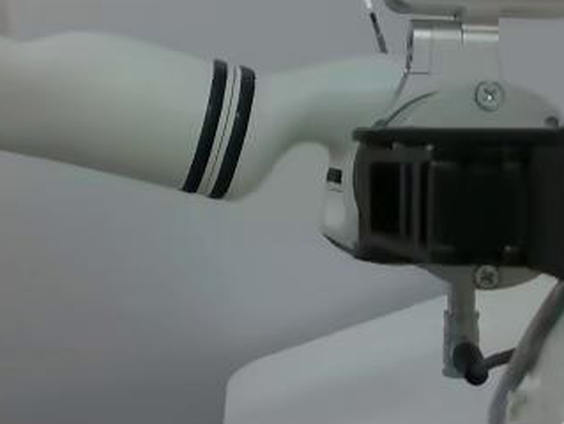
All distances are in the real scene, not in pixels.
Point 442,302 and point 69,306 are 29.5 cm apart.
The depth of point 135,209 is 84.2 cm.
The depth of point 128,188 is 83.7 cm.
